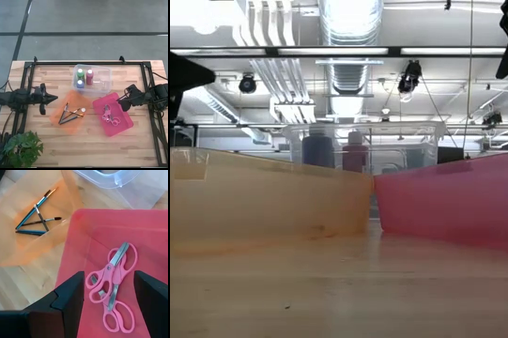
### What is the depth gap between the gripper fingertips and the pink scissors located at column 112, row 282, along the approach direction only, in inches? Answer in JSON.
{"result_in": 5.8}

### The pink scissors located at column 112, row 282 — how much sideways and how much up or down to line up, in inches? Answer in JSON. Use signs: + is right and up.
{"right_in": 0.7, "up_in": -3.7}

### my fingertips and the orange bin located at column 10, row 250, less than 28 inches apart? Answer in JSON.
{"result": true}

